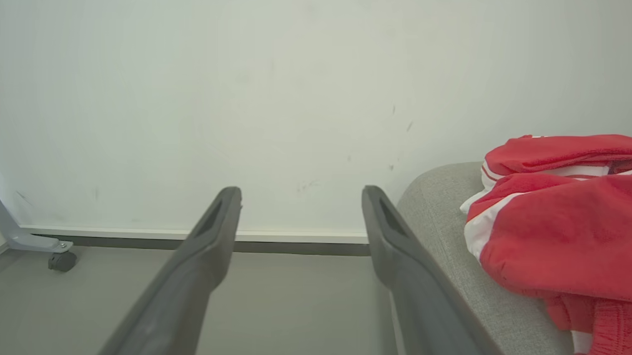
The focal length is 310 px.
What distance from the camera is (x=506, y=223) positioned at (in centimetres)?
26.1

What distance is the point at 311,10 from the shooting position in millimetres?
535

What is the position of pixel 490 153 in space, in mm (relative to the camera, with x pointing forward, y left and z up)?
(371, -215, 29)

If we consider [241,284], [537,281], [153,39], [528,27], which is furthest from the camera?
[241,284]

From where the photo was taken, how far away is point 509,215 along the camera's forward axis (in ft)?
0.843

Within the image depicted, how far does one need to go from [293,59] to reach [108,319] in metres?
0.704

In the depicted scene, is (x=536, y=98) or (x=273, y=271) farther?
(x=273, y=271)

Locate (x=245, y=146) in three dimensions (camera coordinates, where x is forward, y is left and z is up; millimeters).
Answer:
(675, 158, 68)

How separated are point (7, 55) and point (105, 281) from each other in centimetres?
58.1

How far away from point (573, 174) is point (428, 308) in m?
0.321

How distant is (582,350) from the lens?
0.205 meters

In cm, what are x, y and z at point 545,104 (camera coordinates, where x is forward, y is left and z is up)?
(55.6, -42.7, 13.6)

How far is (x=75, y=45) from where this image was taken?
2.008ft

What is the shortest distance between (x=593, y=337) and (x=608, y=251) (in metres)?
0.057

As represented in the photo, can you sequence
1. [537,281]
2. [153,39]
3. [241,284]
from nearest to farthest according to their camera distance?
[537,281] → [153,39] → [241,284]

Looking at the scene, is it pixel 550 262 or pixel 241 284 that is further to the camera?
pixel 241 284

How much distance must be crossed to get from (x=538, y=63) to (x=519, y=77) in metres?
0.036

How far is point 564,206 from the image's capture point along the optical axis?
8.64 inches

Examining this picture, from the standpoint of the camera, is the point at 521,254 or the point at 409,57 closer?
the point at 521,254

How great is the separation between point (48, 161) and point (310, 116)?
70.7 centimetres

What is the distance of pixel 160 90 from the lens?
0.637m

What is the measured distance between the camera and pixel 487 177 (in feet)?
1.210

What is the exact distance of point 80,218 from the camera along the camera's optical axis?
2.756 feet
